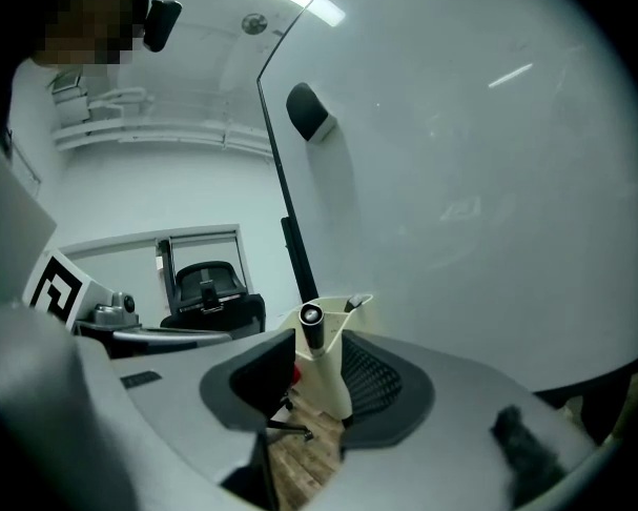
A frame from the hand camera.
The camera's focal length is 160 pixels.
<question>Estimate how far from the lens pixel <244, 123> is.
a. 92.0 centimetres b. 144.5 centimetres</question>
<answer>b. 144.5 centimetres</answer>
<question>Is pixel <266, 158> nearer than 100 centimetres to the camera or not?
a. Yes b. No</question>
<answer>b. No</answer>
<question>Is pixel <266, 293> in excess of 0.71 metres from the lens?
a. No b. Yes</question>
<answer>b. Yes</answer>
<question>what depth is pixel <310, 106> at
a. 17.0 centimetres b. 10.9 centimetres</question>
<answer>a. 17.0 centimetres</answer>
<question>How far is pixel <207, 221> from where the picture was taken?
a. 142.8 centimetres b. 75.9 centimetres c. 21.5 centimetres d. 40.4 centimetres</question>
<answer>a. 142.8 centimetres</answer>
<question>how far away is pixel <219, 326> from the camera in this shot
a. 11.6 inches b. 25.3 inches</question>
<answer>b. 25.3 inches</answer>
